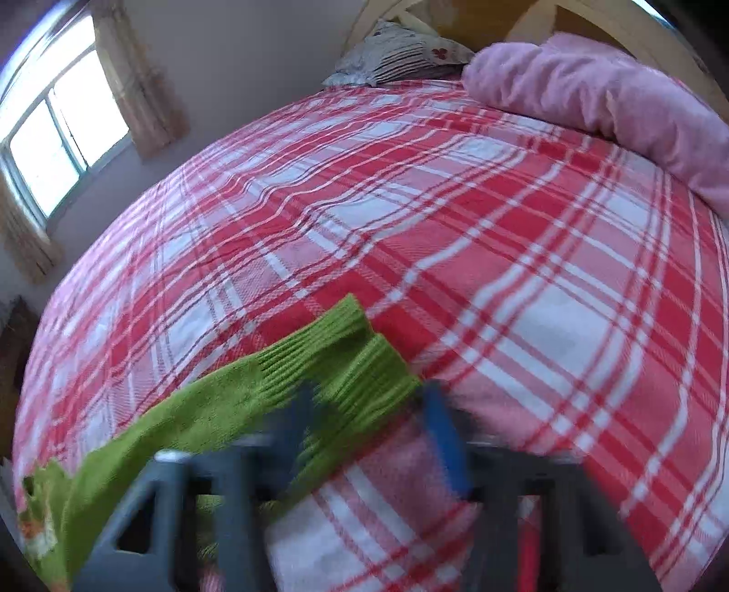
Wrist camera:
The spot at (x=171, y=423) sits 5.2 in from the camera.
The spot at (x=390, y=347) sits 5.2 in from the camera.
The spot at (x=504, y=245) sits 6.3 in from the camera.
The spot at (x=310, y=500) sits 4.0 in from the camera.
